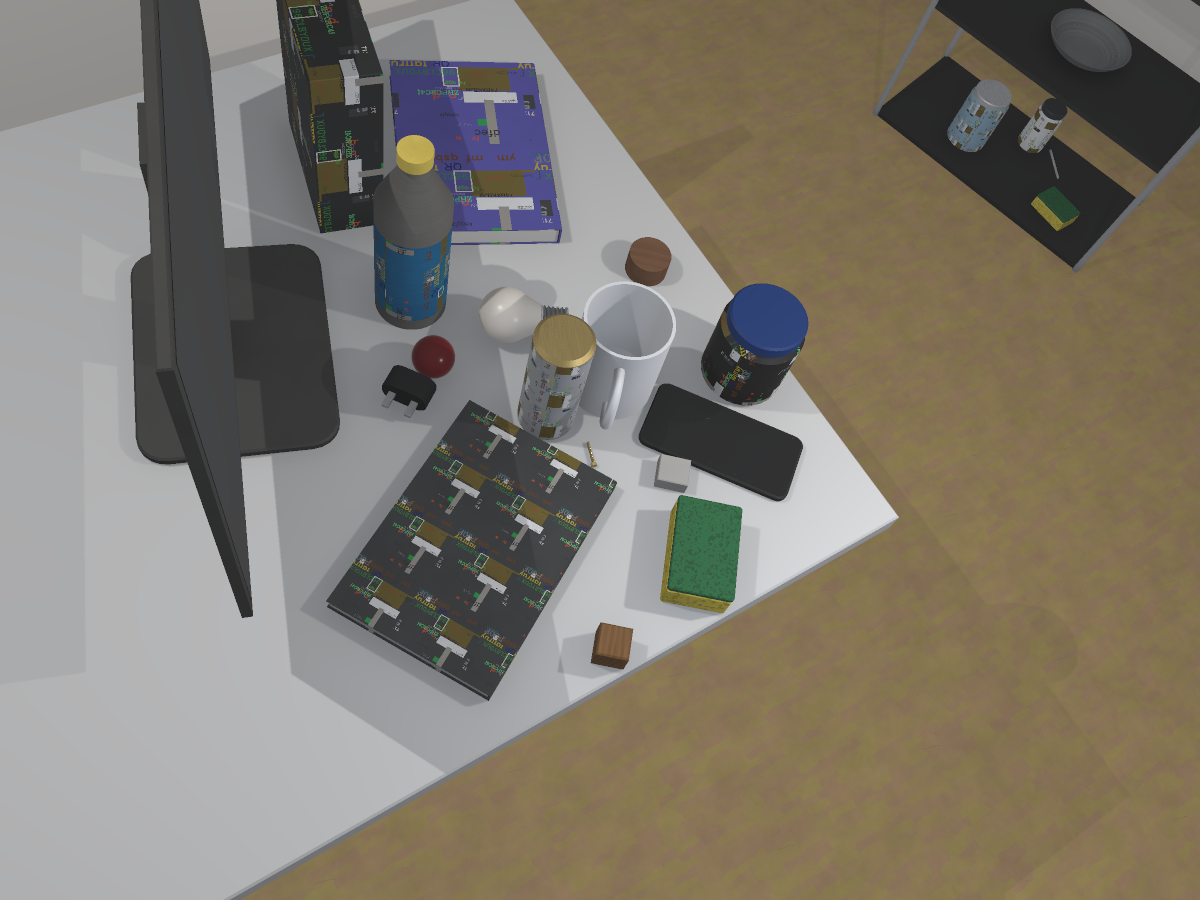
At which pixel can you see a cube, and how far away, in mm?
(612, 646), 902 mm

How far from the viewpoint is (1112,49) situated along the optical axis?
2268 millimetres

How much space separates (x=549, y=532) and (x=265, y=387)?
0.284 meters

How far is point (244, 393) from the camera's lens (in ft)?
3.185

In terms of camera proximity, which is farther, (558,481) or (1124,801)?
(1124,801)

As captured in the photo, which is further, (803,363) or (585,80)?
(585,80)

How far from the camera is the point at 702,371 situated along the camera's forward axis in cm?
106.7

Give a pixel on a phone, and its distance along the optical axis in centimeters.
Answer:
[721, 441], 103.4 centimeters

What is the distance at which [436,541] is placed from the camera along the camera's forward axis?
93.2 centimetres

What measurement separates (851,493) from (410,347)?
0.438 meters

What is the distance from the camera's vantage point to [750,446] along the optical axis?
3.400 feet

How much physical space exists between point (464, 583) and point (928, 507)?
136.3 cm

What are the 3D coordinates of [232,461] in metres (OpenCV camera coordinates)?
(-0.260, 0.008, 0.780)

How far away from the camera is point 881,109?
2.533 m

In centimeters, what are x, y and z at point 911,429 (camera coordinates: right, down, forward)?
(60.7, -4.0, 214.6)

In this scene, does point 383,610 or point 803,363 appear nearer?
point 383,610

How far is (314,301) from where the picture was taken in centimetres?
102.7

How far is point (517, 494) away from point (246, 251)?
354 millimetres

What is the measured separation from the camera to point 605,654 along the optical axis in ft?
2.946
